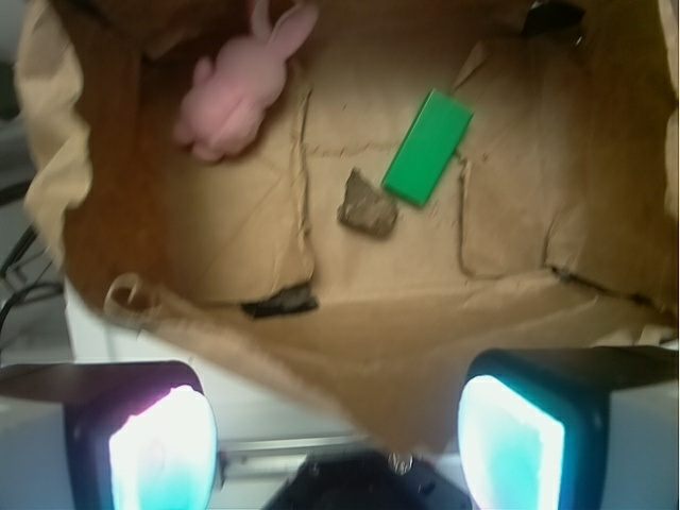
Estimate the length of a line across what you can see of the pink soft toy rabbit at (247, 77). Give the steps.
True size ~ 4.3 cm
Edges: (209, 57), (280, 94)
Size in the image = sqrt((280 - 209)**2 + (94 - 57)**2) = 80 px
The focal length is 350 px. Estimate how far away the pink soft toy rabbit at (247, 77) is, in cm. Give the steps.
Distance from the camera = focal length * true size / size in the image = 350 * 4.3 / 80 = 18.8 cm
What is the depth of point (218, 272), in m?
0.226
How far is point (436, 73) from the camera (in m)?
0.214
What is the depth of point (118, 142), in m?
0.191
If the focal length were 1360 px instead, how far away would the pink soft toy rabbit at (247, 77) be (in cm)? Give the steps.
Distance from the camera = focal length * true size / size in the image = 1360 * 4.3 / 80 = 73.1 cm
